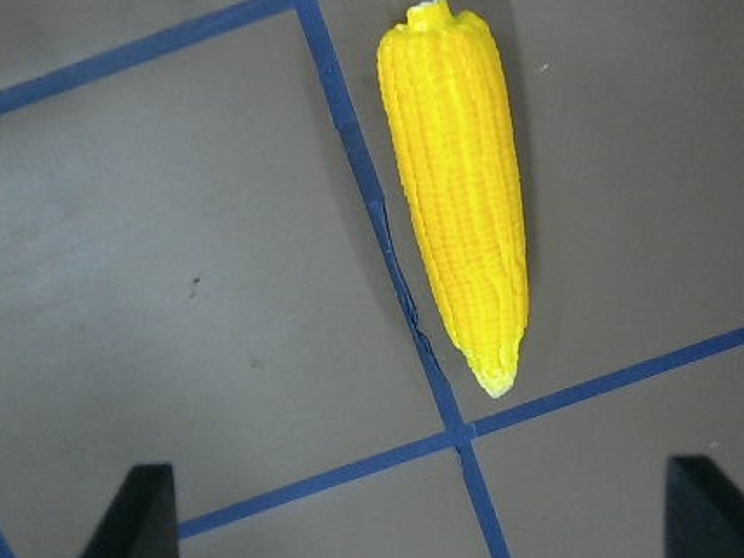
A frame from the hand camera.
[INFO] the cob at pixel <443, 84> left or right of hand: Right
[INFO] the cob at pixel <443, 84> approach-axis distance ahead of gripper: 0.168 metres
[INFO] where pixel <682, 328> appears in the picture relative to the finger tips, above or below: Above
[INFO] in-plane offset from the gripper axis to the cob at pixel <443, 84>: Right: 0.021 metres, up: 0.083 metres
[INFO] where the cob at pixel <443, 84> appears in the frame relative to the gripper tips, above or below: Above
